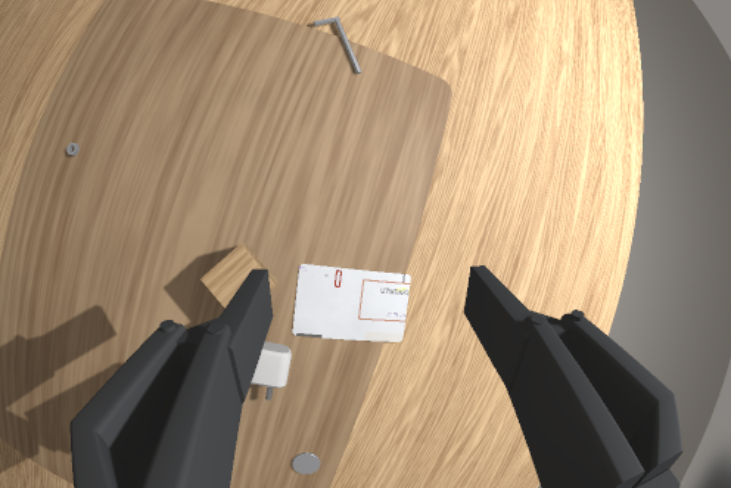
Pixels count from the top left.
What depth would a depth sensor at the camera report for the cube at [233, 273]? 20.4 cm.
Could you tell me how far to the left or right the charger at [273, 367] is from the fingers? Left by 5.8 cm.
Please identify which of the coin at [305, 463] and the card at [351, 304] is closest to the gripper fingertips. The card.
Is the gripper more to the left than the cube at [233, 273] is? No.
